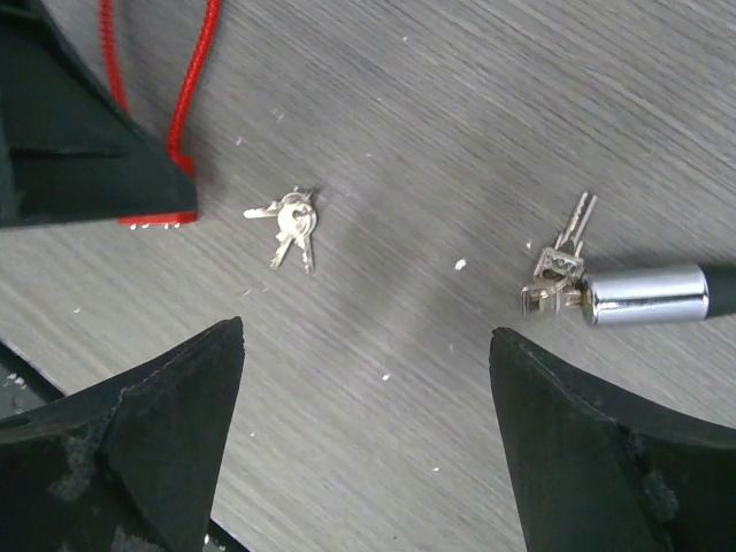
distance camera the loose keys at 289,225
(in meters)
Approximately 0.226 meters
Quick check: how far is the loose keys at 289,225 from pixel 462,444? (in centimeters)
Approximately 12.7 centimeters
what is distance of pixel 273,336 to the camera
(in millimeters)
Approximately 240 millimeters
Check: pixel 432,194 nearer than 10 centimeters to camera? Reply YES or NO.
NO
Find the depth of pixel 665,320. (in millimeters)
Approximately 182 millimeters
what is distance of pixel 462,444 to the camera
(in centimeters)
Approximately 22.7 centimeters
